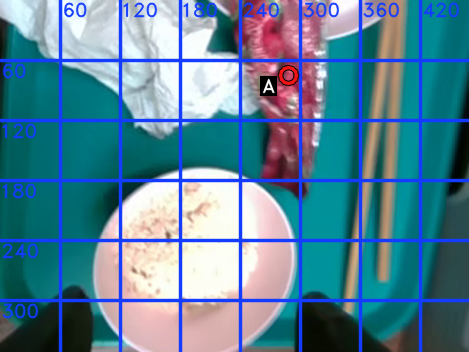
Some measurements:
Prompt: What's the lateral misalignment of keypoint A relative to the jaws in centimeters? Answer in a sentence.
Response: Centering the tool tip on keypoint A calls for a sideways translation of 5.4cm to the right.

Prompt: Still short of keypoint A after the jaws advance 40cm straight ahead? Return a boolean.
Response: False

